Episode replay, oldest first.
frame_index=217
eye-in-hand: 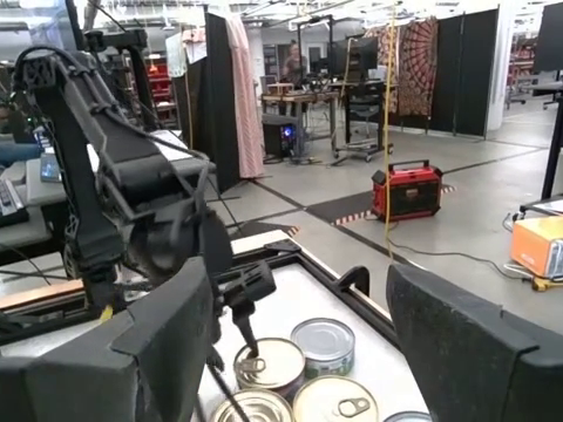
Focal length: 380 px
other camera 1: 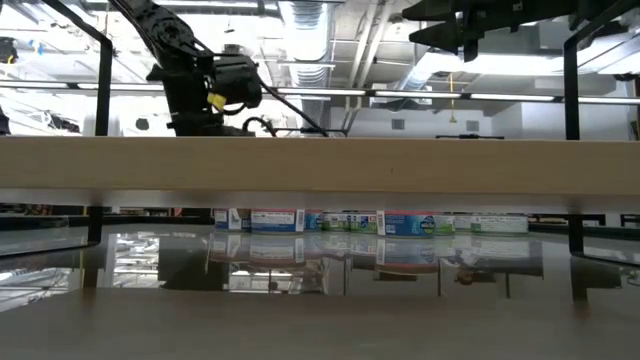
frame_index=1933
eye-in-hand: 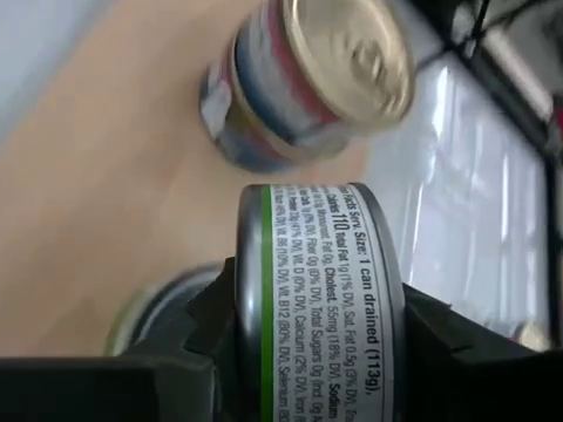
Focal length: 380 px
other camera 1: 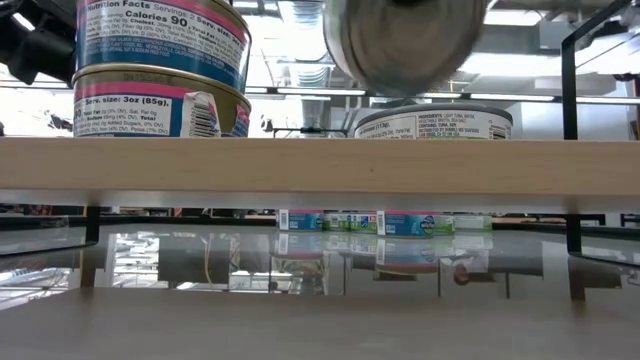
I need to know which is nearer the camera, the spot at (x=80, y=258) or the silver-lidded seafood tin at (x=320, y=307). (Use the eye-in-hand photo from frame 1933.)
silver-lidded seafood tin at (x=320, y=307)
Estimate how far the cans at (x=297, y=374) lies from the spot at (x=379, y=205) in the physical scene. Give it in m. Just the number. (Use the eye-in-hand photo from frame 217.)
2.61
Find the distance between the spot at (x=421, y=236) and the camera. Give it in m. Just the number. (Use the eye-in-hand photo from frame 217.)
2.63
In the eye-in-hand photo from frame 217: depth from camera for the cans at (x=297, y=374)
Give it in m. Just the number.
0.44
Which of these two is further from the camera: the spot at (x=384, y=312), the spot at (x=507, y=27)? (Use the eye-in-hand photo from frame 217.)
spot at (x=507, y=27)
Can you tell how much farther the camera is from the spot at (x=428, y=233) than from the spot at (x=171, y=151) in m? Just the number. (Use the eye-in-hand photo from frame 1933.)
0.23
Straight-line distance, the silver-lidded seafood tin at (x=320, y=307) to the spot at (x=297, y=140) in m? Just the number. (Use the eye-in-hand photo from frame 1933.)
0.12
